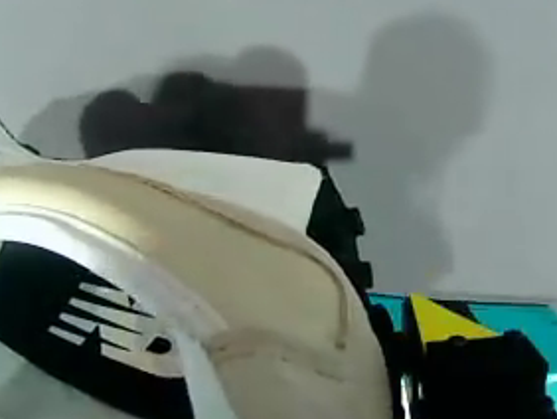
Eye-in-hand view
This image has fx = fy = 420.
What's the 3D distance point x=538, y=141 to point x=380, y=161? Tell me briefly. Straight line: 163mm.
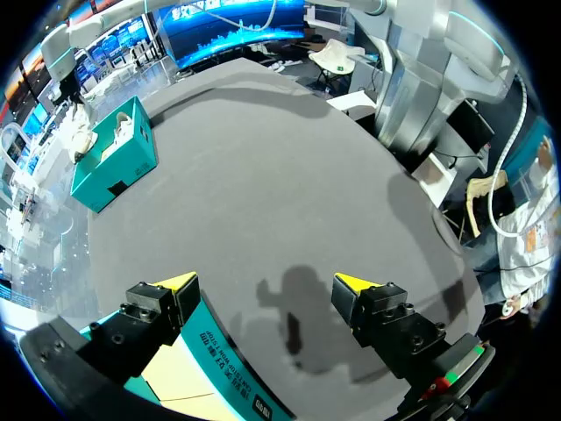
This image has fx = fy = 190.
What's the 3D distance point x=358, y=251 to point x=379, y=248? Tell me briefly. Straight line: 51mm.
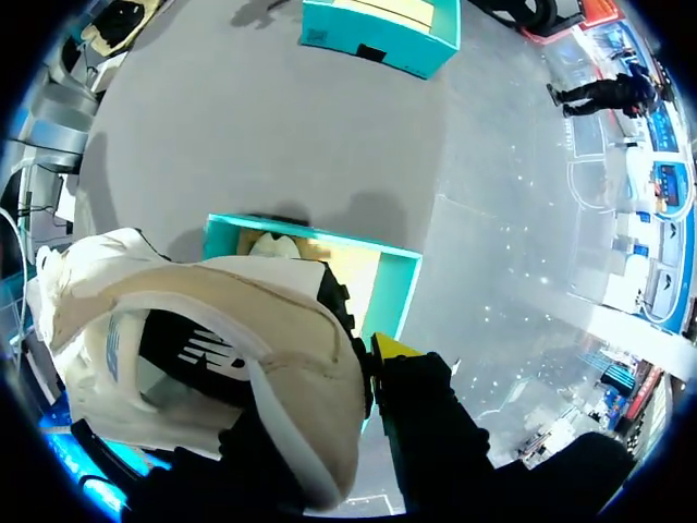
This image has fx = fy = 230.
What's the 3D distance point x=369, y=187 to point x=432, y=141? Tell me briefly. Straight line: 182mm.
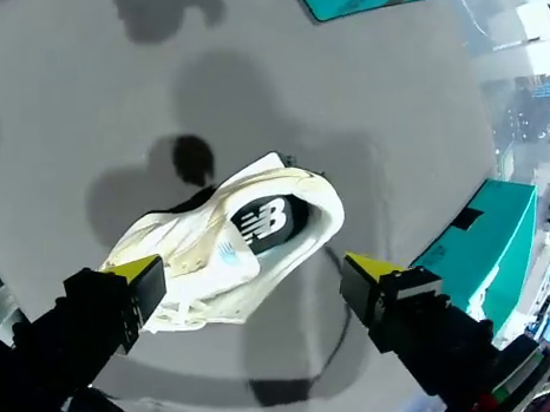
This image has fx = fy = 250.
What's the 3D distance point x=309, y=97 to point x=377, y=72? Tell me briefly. Straight line: 116mm.
